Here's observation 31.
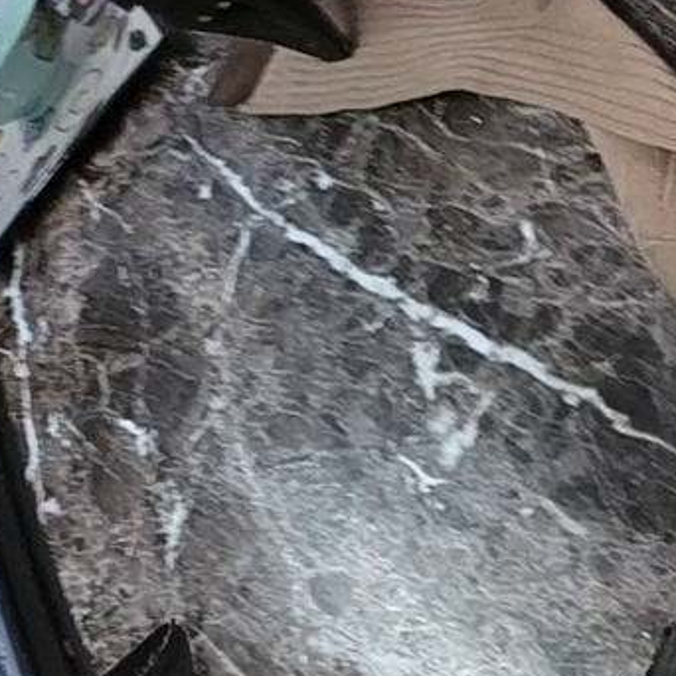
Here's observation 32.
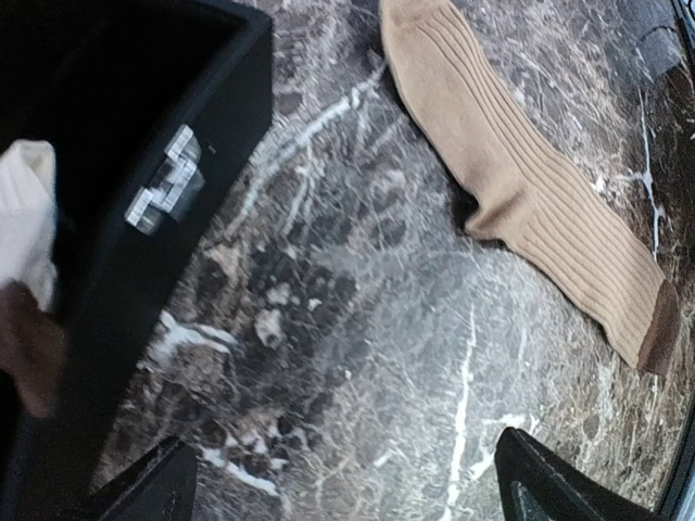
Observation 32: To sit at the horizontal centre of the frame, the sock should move left.
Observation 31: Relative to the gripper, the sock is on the right.
